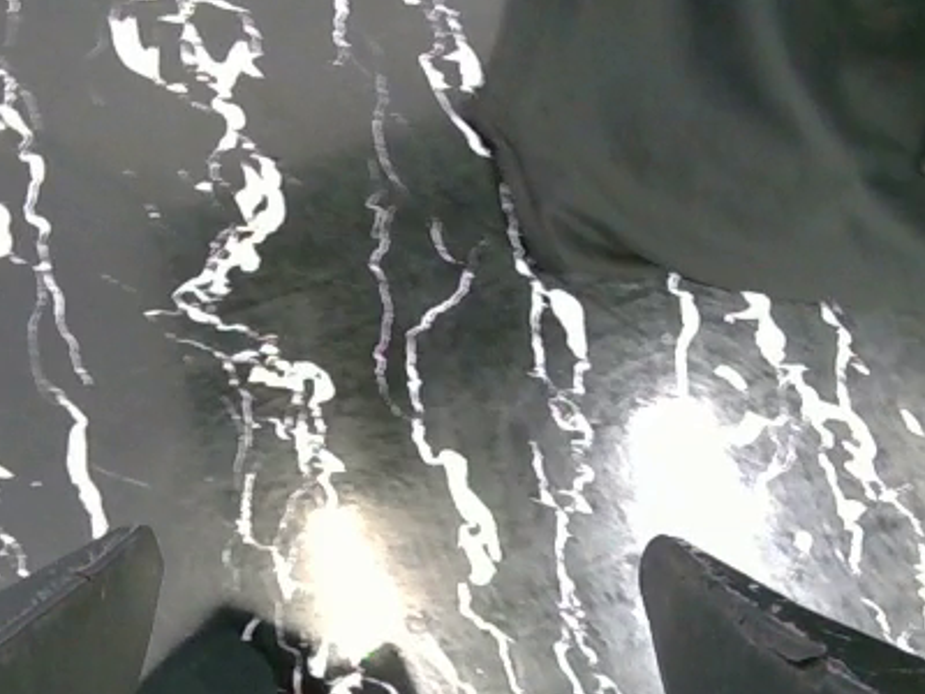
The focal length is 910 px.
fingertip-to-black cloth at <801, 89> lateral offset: 144 mm to the right
